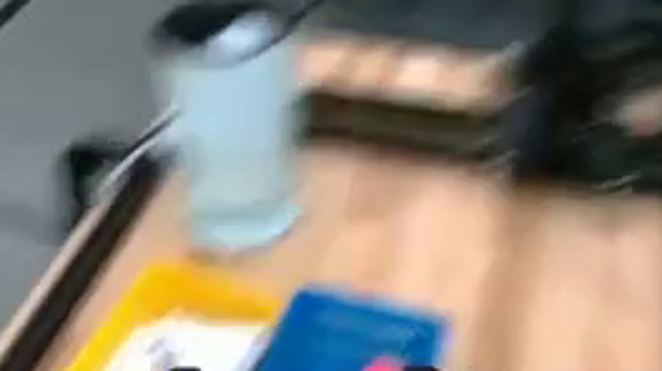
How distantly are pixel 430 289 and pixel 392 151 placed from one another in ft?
0.614

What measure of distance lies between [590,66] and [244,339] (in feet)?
1.226

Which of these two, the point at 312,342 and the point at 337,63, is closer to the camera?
the point at 312,342

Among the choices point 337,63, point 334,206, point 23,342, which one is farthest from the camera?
point 337,63

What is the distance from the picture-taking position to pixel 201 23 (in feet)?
2.095

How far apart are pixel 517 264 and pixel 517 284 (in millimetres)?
24

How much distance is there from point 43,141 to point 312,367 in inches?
70.80

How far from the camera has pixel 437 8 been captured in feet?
8.397

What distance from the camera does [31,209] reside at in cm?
199.5

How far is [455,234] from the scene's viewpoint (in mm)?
742

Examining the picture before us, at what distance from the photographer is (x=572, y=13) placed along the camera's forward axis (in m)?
0.715

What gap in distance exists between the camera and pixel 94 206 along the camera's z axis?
76.9 centimetres

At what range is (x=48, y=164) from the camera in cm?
214.2

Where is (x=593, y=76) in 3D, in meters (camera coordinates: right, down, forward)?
(0.215, -0.088, 0.716)

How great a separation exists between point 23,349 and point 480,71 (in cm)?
57.2

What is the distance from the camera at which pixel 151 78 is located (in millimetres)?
2460

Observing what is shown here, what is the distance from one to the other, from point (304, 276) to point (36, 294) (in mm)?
228

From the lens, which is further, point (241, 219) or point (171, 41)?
point (241, 219)

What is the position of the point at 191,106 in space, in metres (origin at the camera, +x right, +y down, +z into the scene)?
(-0.110, -0.061, 0.637)

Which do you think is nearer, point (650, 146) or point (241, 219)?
point (241, 219)

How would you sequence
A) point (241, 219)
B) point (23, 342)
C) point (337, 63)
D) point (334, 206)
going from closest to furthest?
point (23, 342) → point (241, 219) → point (334, 206) → point (337, 63)

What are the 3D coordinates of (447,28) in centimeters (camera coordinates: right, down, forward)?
(32.9, -44.8, 247.0)

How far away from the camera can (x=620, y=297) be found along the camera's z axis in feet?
2.254
